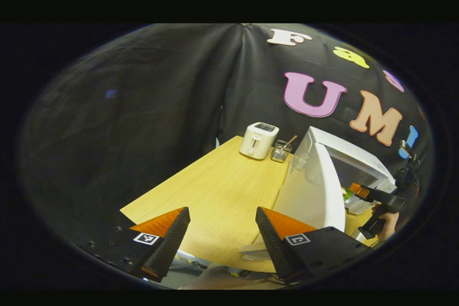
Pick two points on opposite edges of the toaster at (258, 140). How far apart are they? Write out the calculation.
Physical span ≈ 12.9 cm
Opposite edges: (244, 134), (271, 146)
Span in pixels = √((271 - 244)² + (146 - 134)²) = 30 px
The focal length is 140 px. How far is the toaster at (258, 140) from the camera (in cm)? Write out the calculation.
Depth = focal length × physical span / span in pixels = 140 × 12.9 / 30 = 60.2 cm
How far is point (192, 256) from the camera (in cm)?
22.6
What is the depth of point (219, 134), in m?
0.892
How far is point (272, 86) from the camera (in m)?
0.606
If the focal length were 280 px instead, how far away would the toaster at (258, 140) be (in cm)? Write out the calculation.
Depth = focal length × physical span / span in pixels = 280 × 12.9 / 30 = 120.4 cm
